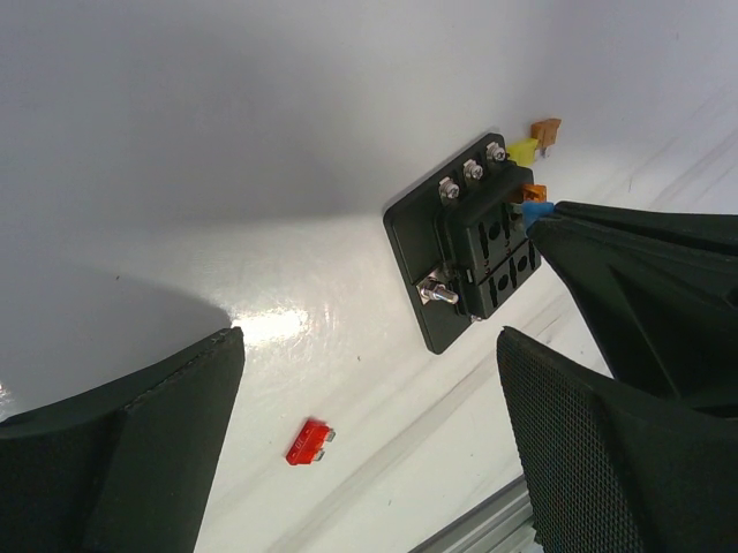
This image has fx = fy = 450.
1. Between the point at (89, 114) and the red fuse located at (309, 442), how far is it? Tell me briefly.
0.141 m
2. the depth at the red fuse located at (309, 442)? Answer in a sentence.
The camera is 0.187 m from the red fuse located at (309, 442).
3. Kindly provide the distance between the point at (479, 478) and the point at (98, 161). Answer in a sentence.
It comes to 0.302 m.
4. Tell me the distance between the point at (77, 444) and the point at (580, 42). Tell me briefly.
About 0.243 m.
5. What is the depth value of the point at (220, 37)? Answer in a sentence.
I'd estimate 0.116 m.
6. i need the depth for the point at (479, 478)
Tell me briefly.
Estimated at 0.314 m.
